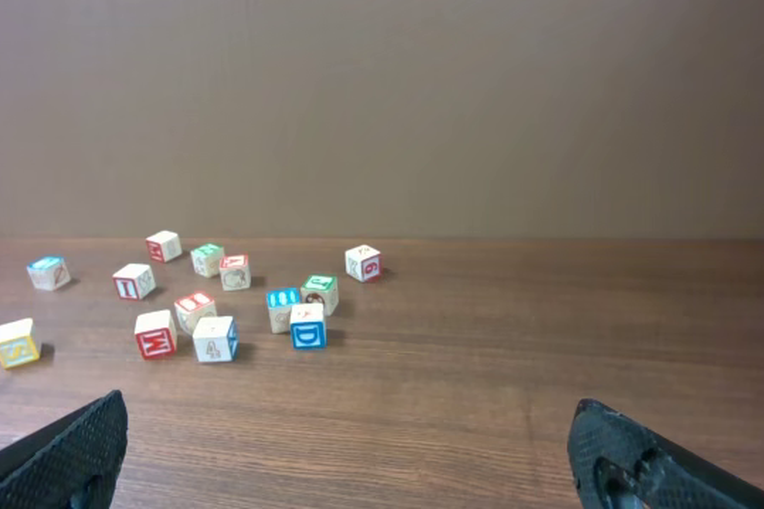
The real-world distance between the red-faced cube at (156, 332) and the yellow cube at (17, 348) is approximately 13 cm.
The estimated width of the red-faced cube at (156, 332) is 3 cm.
